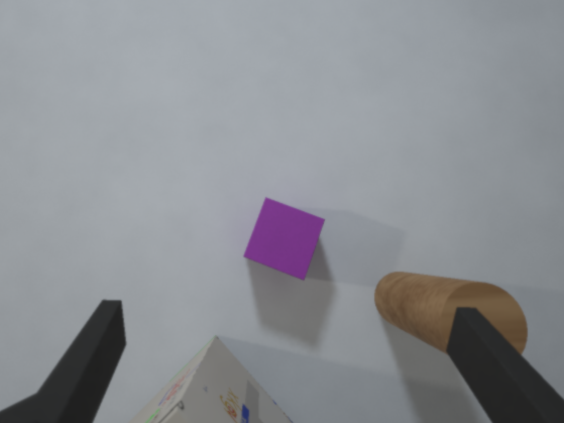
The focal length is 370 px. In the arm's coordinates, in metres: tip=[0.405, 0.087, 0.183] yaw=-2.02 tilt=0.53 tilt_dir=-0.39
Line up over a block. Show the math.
Block: at (284, 238)
Spot straight below the gripper: (274, 291)
Offset right in the picture ≈ 0.003 m
Offset up in the picture ≈ 0.027 m
Picture right, in the arm's axes = (cos(yaw), sin(yaw)) = (cos(-2.02), sin(-2.02)) = (-0.434, -0.901)
Picture up, in the arm's axes = (-sin(yaw), cos(yaw)) = (0.901, -0.434)
Move = offset right * picture right + offset up * picture up = 0.003 * (-0.434, -0.901) + 0.027 * (0.901, -0.434) = (0.023, -0.014) m
Target = tip + move = (0.405, 0.087) + (0.023, -0.014) = (0.428, 0.073) m
Length of the move = sqrt(0.023^2 + (-0.014)^2) = 0.027 m
Lined up already (within 0.02 m)? 0.027 >= 0.02, so no
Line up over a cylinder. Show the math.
Cylinder: at (438, 303)
Spot straight below the gripper: (274, 291)
Offset right in the picture ≈ 0.054 m
Offset up in the picture ≈ 0.005 m, after correcting for the viewing angle (in raw pixels, the point is below the landing spot)
Picture right, in the arm's axes = (cos(yaw), sin(yaw)) = (cos(-2.02), sin(-2.02)) = (-0.434, -0.901)
Picture up, in the arm's axes = (-sin(yaw), cos(yaw)) = (0.901, -0.434)
Move = offset right * picture right + offset up * picture up = 0.054 * (-0.434, -0.901) + 0.005 * (0.901, -0.434) = (-0.019, -0.051) m
Target = tip + move = (0.405, 0.087) + (-0.019, -0.051) = (0.386, 0.036) m
Length of the move = sqrt((-0.019)^2 + (-0.051)^2) = 0.054 m
Lined up already (within 0.02 m)? 0.054 >= 0.02, so no
